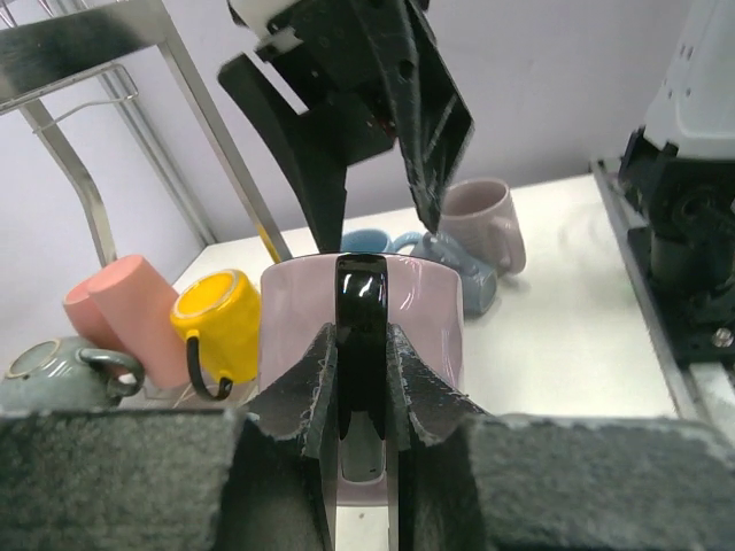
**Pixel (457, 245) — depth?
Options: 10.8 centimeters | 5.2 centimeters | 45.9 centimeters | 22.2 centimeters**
45.9 centimeters

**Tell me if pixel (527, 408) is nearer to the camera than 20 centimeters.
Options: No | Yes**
No

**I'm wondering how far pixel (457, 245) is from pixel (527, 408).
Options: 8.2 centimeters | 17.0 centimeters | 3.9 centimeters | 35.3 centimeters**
17.0 centimeters

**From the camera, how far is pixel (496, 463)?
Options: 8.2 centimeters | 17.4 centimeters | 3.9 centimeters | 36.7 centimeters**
3.9 centimeters

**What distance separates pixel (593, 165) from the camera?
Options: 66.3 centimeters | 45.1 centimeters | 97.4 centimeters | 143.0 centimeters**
66.3 centimeters

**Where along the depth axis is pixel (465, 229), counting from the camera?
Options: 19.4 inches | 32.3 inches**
19.4 inches

